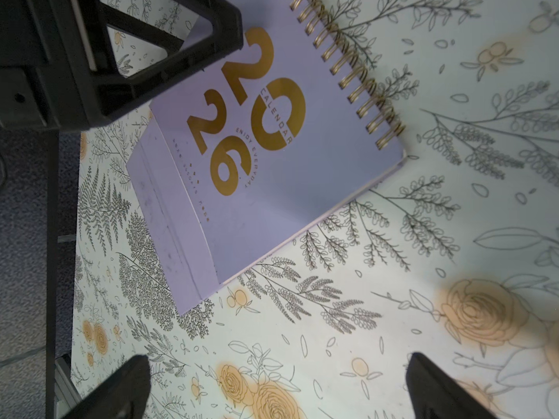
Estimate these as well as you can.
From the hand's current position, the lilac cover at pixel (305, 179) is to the right.
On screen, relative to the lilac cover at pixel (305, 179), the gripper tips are lower.
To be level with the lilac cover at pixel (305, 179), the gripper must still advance 84 millimeters.
